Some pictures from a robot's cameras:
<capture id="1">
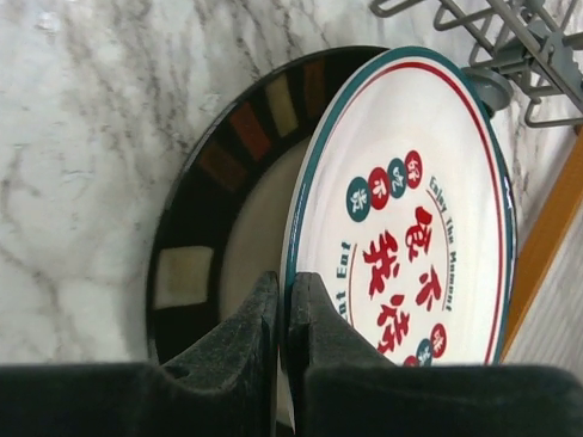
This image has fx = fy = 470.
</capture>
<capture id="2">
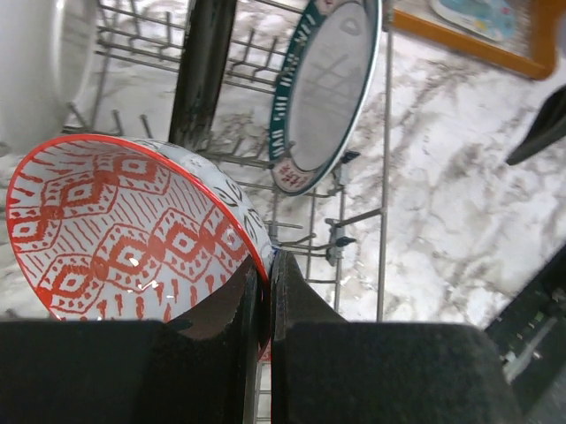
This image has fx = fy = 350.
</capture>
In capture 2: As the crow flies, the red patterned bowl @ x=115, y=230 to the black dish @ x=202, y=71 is 0.100 metres.
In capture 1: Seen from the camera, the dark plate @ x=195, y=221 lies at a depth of 0.178 metres.
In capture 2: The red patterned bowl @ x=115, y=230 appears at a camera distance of 0.169 metres.
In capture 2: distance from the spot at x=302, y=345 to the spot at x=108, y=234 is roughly 0.163 metres
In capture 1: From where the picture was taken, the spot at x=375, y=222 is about 0.201 metres away.
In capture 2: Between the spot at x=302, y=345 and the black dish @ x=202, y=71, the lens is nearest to the spot at x=302, y=345.
